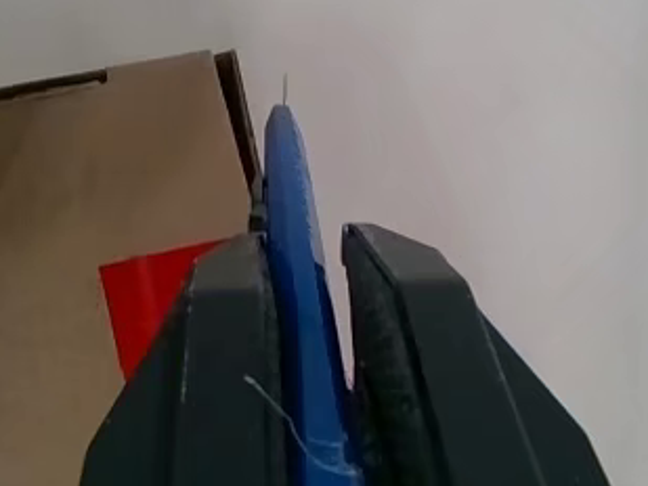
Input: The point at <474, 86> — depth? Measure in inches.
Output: Estimated at 11 in.
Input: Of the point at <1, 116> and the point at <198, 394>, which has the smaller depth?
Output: the point at <198, 394>
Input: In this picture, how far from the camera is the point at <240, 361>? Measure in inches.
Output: The camera is 3 in from the point at <240, 361>.
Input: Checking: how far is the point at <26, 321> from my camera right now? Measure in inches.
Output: Somewhere near 7 in.
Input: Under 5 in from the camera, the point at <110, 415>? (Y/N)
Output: Y
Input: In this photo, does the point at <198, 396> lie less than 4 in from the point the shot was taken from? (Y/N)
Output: Y
